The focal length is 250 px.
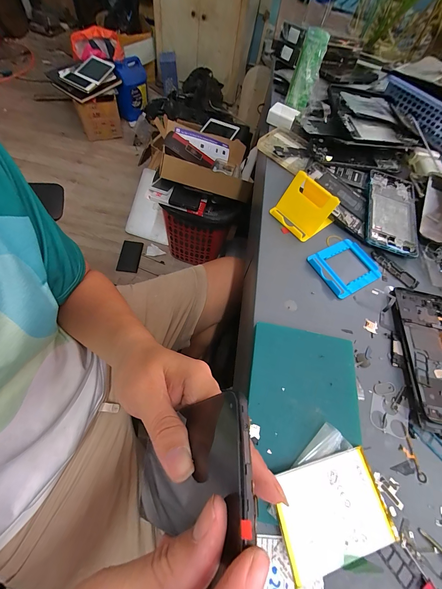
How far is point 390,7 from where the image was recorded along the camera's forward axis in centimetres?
62.7

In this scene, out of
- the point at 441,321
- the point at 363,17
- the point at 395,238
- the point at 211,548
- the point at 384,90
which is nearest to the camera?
the point at 211,548

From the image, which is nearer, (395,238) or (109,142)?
(395,238)

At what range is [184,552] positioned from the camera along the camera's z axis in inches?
4.30

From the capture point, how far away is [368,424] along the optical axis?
25.4 cm

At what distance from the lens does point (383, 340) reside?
0.995 feet

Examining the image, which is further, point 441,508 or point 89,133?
point 89,133

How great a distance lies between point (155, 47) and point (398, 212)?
2265 mm

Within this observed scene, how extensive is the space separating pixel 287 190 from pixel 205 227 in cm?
53.9

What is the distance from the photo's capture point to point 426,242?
37.3 cm

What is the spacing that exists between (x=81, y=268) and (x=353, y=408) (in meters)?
0.380

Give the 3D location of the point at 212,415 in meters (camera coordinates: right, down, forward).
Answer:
(-0.007, 0.090, 0.190)

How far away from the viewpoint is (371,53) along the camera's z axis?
668 mm

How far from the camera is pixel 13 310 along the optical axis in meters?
0.247

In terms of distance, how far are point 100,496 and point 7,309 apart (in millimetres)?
310

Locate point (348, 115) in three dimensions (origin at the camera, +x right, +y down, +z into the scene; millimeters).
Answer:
(223, -314, 445)

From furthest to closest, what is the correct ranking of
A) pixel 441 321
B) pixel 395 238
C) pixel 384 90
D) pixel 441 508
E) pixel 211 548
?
pixel 384 90 → pixel 395 238 → pixel 441 321 → pixel 441 508 → pixel 211 548

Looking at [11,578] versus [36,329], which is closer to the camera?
[36,329]

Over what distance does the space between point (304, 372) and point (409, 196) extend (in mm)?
363

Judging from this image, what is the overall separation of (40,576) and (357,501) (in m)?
0.404

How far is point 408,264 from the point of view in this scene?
362 millimetres

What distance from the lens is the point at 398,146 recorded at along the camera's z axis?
44.3 centimetres

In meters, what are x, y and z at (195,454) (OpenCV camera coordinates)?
(-0.016, 0.102, 0.162)
